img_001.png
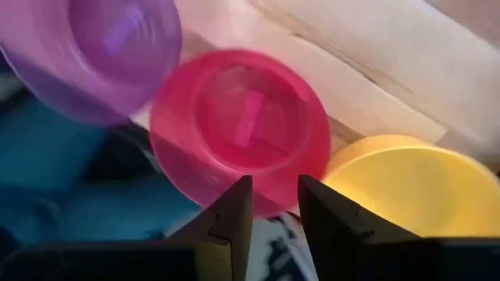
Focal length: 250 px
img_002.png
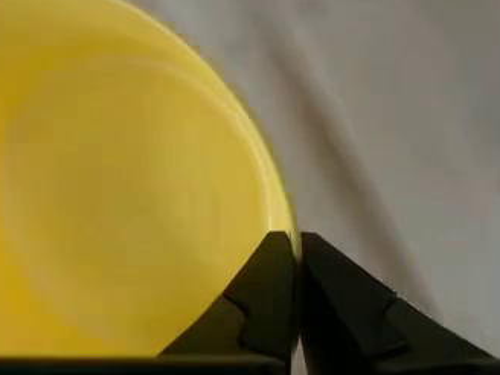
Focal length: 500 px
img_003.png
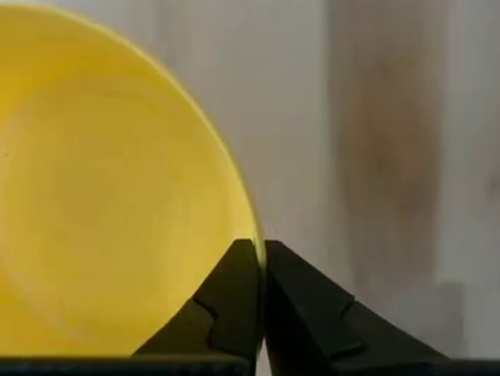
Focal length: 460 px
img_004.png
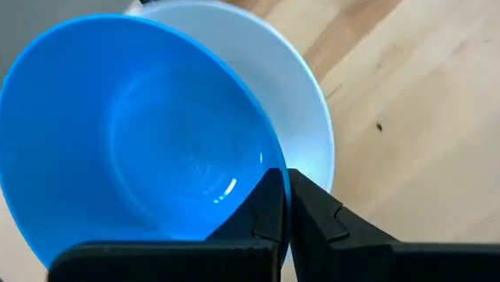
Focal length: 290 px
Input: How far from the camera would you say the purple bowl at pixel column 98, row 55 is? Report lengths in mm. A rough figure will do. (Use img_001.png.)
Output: Somewhere near 206 mm.
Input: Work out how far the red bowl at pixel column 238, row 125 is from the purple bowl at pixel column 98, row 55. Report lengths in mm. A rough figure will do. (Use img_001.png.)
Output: Roughly 130 mm in a straight line.
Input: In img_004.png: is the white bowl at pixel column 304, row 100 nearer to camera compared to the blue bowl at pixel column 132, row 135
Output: No.
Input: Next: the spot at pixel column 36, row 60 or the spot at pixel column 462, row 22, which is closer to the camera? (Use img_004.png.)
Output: I'd say the spot at pixel column 36, row 60.
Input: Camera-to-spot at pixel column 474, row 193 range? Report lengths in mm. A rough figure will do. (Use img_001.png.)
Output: 171 mm, roughly.
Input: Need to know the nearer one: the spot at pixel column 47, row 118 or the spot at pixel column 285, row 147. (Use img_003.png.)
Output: The closer one is the spot at pixel column 47, row 118.
